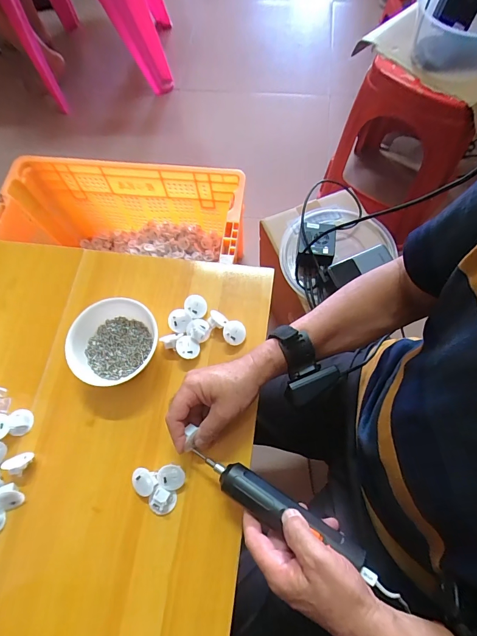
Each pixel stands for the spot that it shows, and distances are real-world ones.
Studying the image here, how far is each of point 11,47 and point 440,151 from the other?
141.2 cm

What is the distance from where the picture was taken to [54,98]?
51.35 inches

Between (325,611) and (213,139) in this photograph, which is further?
(213,139)

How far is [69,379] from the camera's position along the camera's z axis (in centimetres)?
47.3

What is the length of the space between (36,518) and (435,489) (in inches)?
17.65

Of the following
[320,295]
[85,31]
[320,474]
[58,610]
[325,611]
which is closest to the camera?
[325,611]

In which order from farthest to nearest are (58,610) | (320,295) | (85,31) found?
(85,31) → (320,295) → (58,610)

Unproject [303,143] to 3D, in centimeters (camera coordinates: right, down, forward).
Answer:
(24.8, -65.1, 133.8)

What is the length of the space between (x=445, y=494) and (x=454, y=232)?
0.781 ft

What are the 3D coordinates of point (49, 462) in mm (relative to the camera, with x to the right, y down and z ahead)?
(-239, 185, 438)

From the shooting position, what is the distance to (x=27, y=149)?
120.5 centimetres

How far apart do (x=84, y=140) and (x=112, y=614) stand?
130.9 centimetres

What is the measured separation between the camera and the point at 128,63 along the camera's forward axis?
49.19 inches

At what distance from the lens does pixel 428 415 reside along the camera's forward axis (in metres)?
0.315

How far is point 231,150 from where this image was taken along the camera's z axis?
132.4 cm

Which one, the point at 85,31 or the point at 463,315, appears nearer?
the point at 463,315

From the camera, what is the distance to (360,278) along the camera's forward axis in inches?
17.25

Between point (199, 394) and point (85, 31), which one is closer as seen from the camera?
point (199, 394)

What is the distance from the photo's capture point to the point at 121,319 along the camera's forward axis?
0.491 meters

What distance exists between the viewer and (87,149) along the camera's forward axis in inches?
49.59

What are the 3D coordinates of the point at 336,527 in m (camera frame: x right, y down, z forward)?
(0.104, 0.223, 0.350)

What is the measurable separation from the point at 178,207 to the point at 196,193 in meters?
0.081

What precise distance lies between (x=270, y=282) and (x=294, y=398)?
7.33 inches
